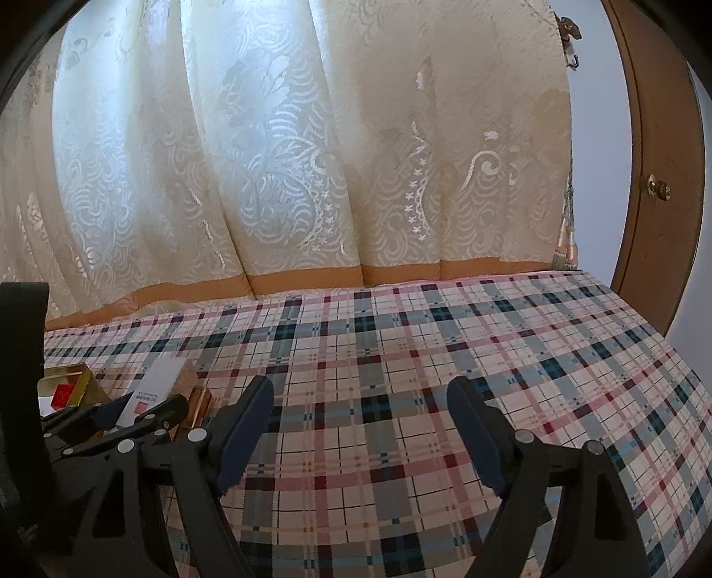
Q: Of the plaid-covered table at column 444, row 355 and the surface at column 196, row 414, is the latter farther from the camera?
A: no
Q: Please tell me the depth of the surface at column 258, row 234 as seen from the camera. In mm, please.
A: 301
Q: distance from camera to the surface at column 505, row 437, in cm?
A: 6.8
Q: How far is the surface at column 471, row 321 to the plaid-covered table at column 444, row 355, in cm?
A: 6.5
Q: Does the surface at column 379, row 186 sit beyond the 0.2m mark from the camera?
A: yes
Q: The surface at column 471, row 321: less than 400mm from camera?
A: yes
